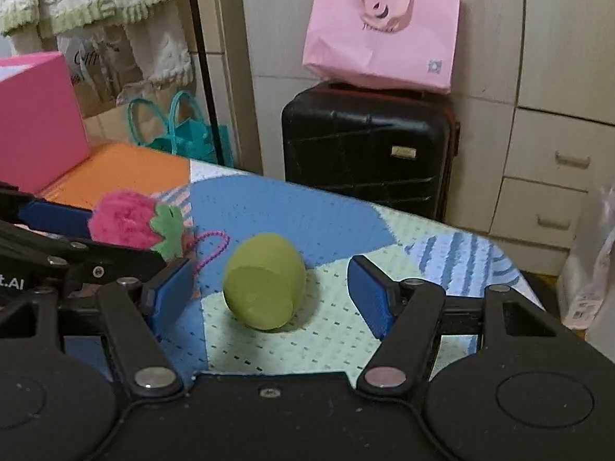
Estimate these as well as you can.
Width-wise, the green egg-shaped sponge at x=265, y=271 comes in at 0.039 m.
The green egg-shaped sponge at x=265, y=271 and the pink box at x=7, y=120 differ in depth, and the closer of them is the green egg-shaped sponge.
